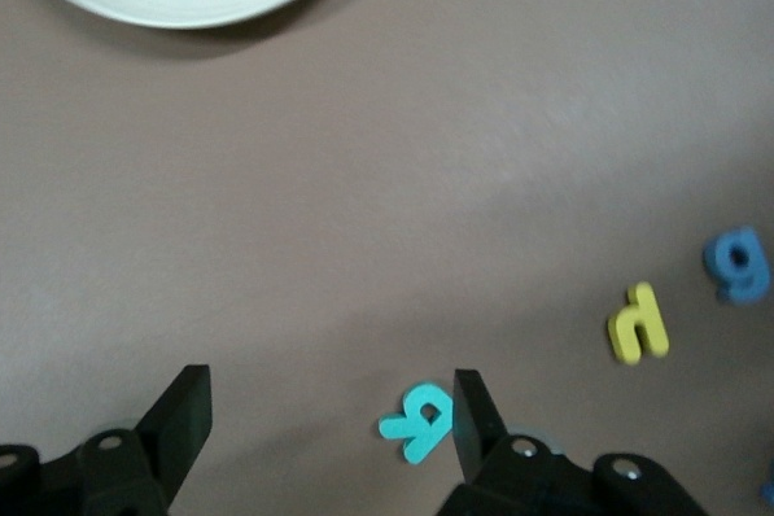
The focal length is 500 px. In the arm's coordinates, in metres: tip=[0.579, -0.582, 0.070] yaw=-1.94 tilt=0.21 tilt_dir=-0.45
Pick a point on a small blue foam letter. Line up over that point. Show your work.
Small blue foam letter: pixel (735, 257)
Spot straight below the gripper: (340, 359)
Error right in the image ≈ 0.199 m
Error up in the image ≈ 0.045 m
Image right, in the arm's axes = (cos(yaw), sin(yaw)) = (cos(-1.94), sin(-1.94)) = (-0.361, -0.933)
Image up, in the arm's axes = (-sin(yaw), cos(yaw)) = (0.933, -0.361)
Move = error right × image right + error up × image up = 0.199 × (-0.361, -0.933) + 0.045 × (0.933, -0.361) = (-0.030, -0.202) m
New position = tip + move = (0.579, -0.582) + (-0.030, -0.202) = (0.549, -0.784) m
Distance to move = √((-0.030)² + (-0.202)²) = 0.204 m
Lined up already (within 0.02 m)? 0.204 ≥ 0.02, so no
